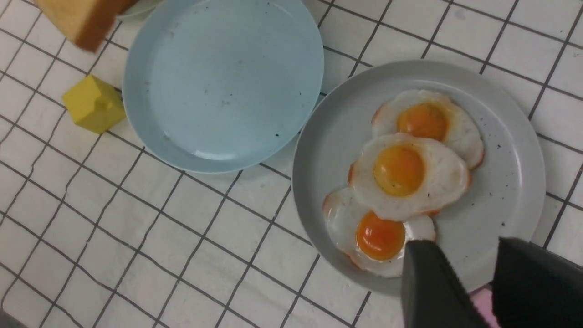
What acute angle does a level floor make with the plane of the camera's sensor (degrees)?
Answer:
19°
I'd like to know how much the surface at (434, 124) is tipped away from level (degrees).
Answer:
6°
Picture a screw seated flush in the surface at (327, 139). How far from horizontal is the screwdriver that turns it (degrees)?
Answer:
64°
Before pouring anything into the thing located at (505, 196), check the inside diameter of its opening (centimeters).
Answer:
17.0 cm
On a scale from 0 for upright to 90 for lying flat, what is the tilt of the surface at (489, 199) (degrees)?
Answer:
90°
